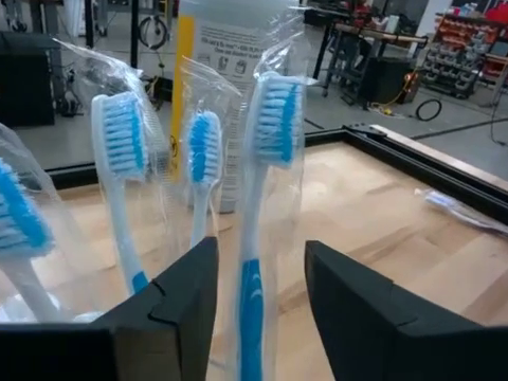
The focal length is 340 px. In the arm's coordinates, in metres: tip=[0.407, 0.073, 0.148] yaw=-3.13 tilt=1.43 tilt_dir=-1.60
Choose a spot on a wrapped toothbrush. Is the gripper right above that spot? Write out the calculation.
Wrapped toothbrush: pixel (266, 159)
Going straight down, the gripper lands at: (254, 273)
Error right in the image ≈ -0.006 m, after correcting for the viewing angle (in raw pixels, the point is right of the landing spot)
Error up in the image ≈ 0.014 m
Image right, in the arm's axes = (cos(yaw), sin(yaw)) = (cos(-3.13), sin(-3.13)) = (-1.000, -0.012)
Image up, in the arm's axes = (-sin(yaw), cos(yaw)) = (0.012, -1.000)
Move = error right × image right + error up × image up = -0.006 × (-1.000, -0.012) + 0.014 × (0.012, -1.000) = (0.006, -0.014) m
Goal = tip + move = (0.407, 0.073) + (0.006, -0.014) = (0.413, 0.059) m
Length of the move = √(0.006² + (-0.014)²) = 0.015 m
Lined up (within 0.02 m)? 0.015 < 0.02, so yes
